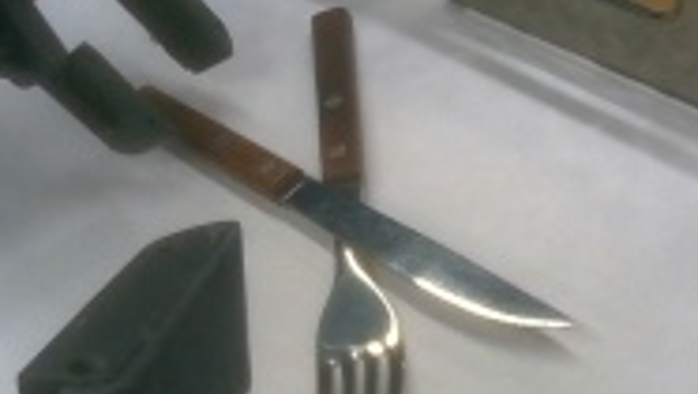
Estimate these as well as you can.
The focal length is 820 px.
please estimate depth for the fork at (358, 332)
In millimetres, please. 228 mm.
please estimate depth for the knife blade at (429, 260)
In millimetres, please. 232 mm.
please estimate depth for the spot at (602, 80)
In millimetres, please. 274 mm.
please estimate depth for the spot at (576, 324)
In millimetres, please. 211 mm.
please estimate depth for the spot at (613, 384)
In millimetres, please. 196 mm.
please estimate depth for the spot at (647, 197)
In millimetres, please. 233 mm.
